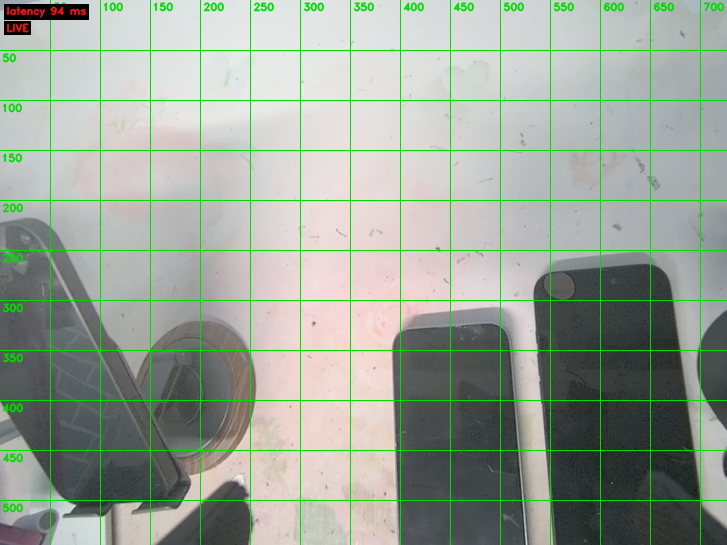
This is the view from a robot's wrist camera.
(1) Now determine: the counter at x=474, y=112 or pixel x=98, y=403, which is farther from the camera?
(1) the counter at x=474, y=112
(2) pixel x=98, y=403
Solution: (1) the counter at x=474, y=112
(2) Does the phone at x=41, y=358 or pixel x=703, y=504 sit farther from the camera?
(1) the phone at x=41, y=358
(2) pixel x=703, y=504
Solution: (1) the phone at x=41, y=358
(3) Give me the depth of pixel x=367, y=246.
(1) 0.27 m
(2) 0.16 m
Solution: (1) 0.27 m
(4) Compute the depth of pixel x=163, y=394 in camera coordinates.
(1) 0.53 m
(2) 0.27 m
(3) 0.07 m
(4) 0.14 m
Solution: (2) 0.27 m
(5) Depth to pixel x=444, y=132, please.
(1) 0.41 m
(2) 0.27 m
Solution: (2) 0.27 m
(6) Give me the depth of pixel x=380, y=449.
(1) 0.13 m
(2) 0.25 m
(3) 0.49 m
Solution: (2) 0.25 m
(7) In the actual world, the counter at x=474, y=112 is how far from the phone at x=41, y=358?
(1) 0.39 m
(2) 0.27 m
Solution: (2) 0.27 m
